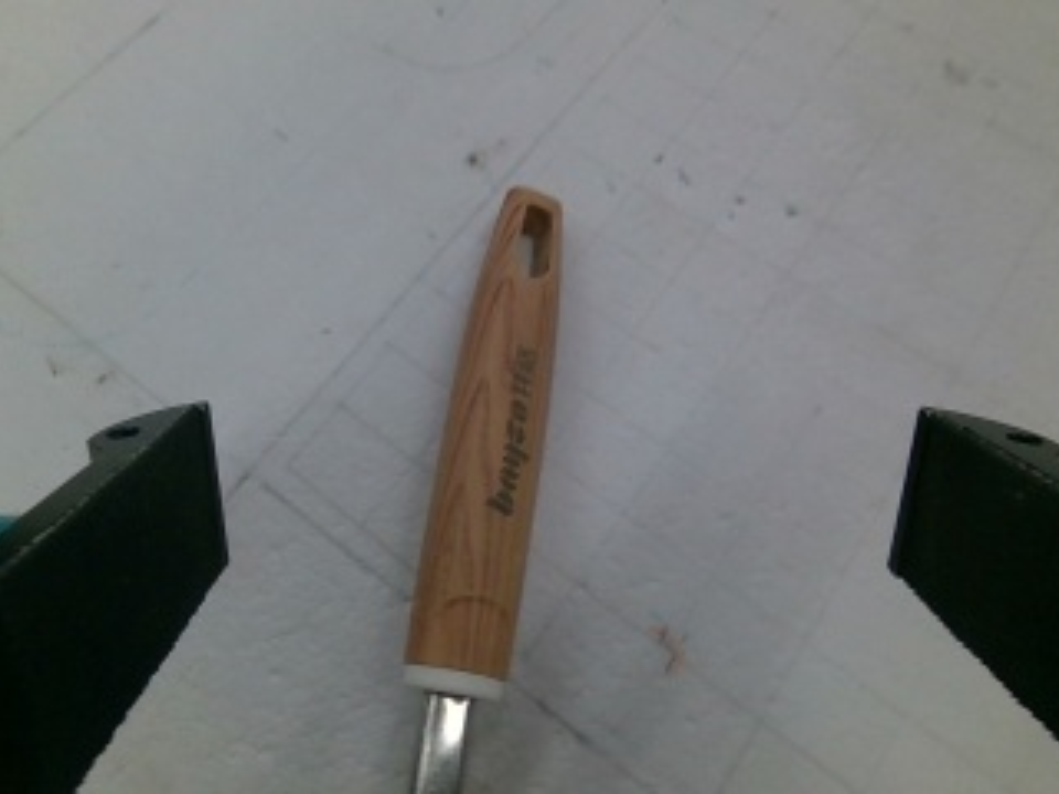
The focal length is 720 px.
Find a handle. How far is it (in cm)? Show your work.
Pixel: (494, 431)
Endpoints: (445, 435), (540, 449)
Size in the image = √((540 − 445)² + (449 − 435)²) = 96 px
True size ≈ 2.1 cm
Depth = focal length × true size ÷ size in the image = 720 × 2.1 ÷ 96 = 15.8 cm
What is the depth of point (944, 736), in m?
0.150
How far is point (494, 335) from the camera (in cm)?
16.5
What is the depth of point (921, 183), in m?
0.199
